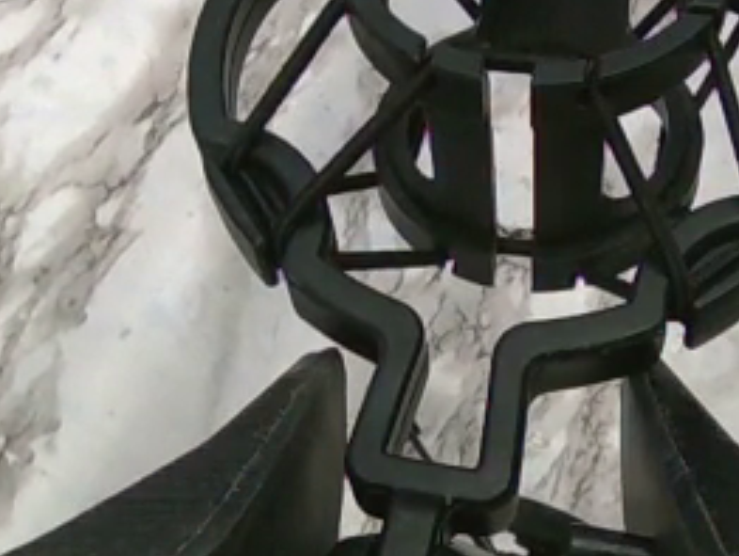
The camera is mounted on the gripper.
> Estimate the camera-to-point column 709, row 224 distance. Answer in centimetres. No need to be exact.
13 centimetres
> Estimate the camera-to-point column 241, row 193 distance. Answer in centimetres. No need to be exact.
14 centimetres
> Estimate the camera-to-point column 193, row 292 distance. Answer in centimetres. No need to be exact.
49 centimetres
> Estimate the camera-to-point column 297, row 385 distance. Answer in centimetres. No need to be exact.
13 centimetres
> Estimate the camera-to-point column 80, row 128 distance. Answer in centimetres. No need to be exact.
53 centimetres
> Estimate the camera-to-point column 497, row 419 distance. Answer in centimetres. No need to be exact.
12 centimetres
